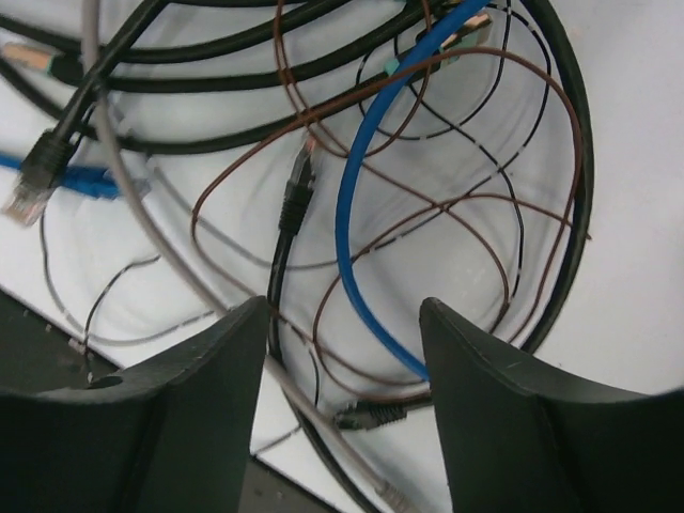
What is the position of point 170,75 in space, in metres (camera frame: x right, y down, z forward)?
(-0.076, -0.080, 0.179)

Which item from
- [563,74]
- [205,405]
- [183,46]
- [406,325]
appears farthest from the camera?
[406,325]

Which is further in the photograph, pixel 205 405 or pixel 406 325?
pixel 406 325

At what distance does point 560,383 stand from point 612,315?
0.458 feet

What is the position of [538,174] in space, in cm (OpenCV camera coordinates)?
(8.1, -3.6, 17.6)

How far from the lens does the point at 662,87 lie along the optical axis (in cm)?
16.4

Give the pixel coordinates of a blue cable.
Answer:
[343, 246]

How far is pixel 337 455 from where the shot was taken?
0.714ft

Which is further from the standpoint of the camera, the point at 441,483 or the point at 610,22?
the point at 441,483

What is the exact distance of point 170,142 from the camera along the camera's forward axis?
18.4 centimetres

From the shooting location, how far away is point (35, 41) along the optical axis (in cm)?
17.7

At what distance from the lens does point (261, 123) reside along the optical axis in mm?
181

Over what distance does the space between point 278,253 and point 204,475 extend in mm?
114

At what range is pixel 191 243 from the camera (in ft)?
0.651

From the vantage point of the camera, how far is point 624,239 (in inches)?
7.05

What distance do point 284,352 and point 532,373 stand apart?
14.4 centimetres

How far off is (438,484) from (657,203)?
0.169 m

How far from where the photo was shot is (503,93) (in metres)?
0.170
